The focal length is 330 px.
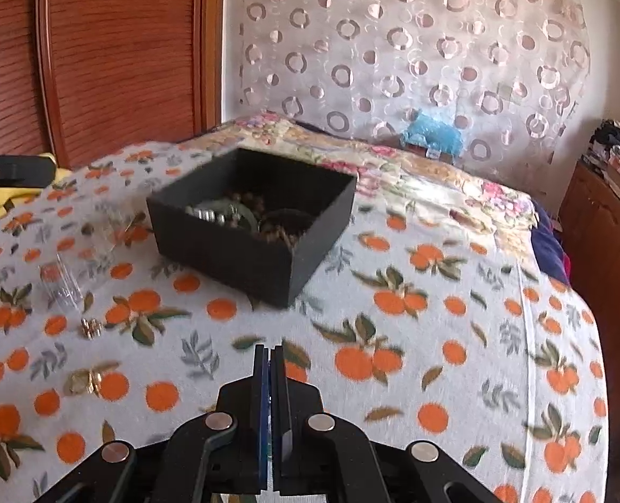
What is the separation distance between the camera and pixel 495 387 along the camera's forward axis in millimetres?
191

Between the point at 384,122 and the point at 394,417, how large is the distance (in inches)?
81.64

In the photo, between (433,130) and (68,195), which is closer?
(68,195)

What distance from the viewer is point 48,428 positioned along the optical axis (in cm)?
12.7

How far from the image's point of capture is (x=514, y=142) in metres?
1.661

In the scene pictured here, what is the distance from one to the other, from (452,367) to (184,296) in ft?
0.655

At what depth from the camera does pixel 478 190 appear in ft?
3.968

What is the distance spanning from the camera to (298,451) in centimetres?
6.9

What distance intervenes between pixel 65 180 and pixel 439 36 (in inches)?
79.43

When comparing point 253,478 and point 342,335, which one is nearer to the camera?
point 253,478

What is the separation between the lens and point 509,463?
14.6 cm

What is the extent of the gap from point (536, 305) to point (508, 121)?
1.886 m

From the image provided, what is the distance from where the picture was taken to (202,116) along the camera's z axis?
4.453 feet

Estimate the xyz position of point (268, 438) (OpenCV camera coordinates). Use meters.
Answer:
(-0.010, 0.048, 0.074)

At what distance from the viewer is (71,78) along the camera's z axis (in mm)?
679

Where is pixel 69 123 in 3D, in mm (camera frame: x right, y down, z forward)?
(-701, -408, 738)

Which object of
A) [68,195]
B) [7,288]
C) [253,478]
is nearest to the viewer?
[253,478]

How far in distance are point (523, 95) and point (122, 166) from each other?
2.069 m

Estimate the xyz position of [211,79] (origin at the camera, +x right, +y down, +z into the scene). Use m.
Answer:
(-0.652, -1.224, 2.019)

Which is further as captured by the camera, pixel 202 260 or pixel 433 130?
pixel 433 130

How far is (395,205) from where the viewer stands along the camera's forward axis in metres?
1.011

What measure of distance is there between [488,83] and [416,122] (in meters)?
0.554

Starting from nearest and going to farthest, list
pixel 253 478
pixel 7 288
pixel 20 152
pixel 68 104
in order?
pixel 253 478
pixel 7 288
pixel 20 152
pixel 68 104
